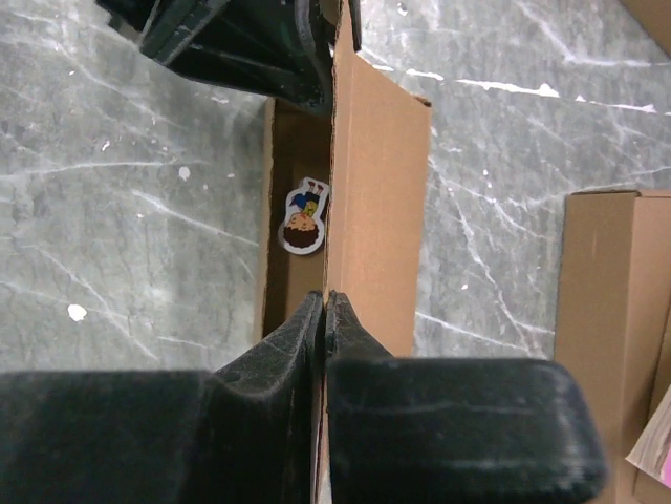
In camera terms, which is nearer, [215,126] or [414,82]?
[215,126]

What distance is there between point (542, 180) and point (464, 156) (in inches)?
3.11

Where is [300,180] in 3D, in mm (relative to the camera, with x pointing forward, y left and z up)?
(276, 29, 46)

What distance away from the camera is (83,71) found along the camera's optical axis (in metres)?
0.240

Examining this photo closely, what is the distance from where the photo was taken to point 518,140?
0.338 metres

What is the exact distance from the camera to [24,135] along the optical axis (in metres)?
0.233

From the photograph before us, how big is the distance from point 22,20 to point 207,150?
11.8 centimetres

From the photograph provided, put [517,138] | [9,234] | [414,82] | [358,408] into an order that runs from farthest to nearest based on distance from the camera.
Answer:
[517,138], [414,82], [9,234], [358,408]

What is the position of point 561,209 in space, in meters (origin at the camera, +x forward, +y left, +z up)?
(0.357, -0.190, 0.034)

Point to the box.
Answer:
[372, 210]

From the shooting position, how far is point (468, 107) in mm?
321

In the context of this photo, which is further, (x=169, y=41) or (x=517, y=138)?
(x=517, y=138)

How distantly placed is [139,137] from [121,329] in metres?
0.120

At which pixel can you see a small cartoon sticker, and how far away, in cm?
[305, 217], 27.2 cm

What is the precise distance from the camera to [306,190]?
0.271 metres

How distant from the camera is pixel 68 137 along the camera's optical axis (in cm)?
24.0

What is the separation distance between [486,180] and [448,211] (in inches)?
1.72

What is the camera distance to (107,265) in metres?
0.252

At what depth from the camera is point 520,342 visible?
35.4 cm
